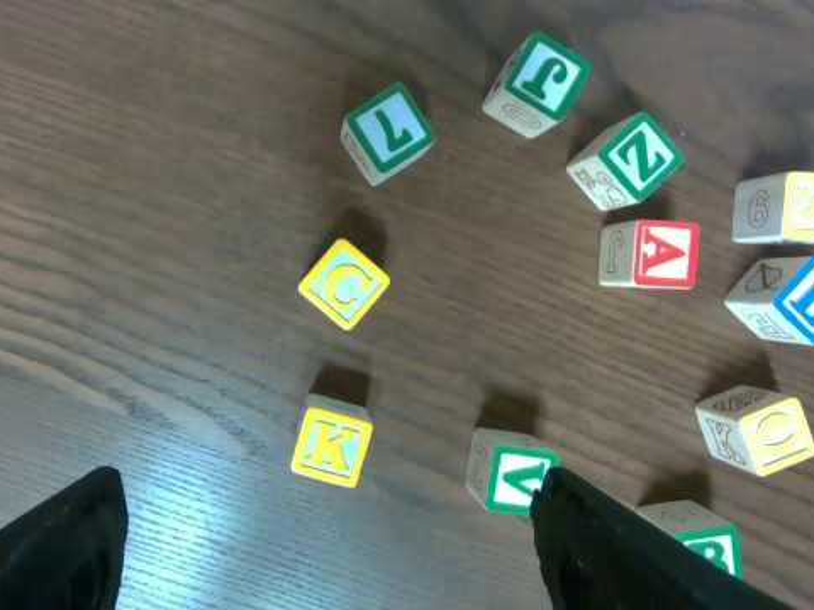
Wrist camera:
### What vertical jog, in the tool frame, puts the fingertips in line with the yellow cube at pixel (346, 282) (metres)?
down by 0.024

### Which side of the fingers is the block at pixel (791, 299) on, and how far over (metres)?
right by 0.211

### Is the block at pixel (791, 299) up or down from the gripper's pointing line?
down

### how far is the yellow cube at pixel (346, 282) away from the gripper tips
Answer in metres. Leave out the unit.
0.151

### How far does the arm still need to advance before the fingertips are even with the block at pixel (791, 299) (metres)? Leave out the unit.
0.154

